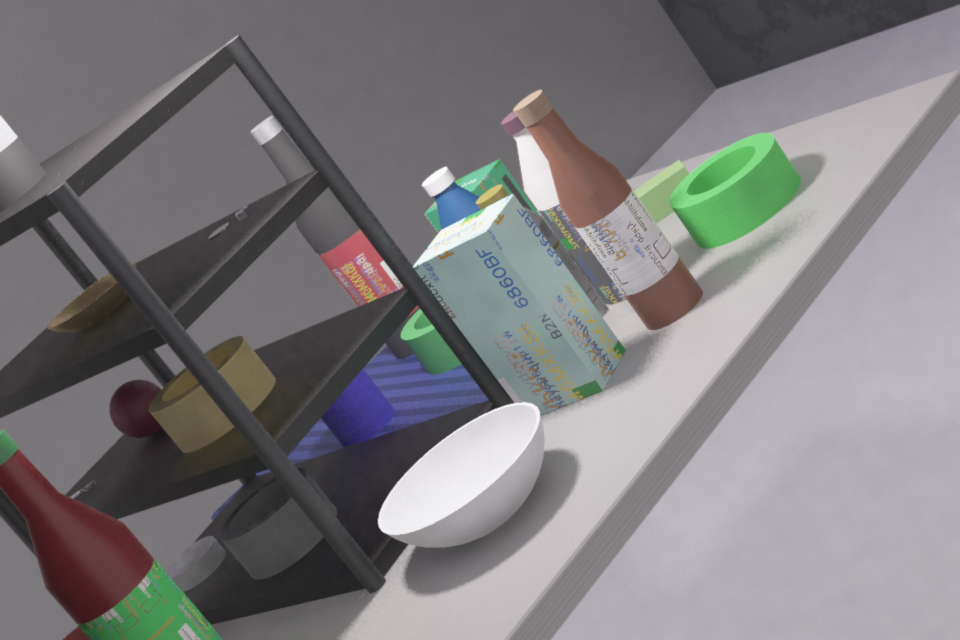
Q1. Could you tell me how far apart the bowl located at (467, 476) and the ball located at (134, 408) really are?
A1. 1.2 ft.

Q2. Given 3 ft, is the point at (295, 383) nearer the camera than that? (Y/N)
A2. N.

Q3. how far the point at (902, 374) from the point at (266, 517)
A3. 5.8 ft.

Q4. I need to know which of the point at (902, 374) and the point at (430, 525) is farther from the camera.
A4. The point at (902, 374).

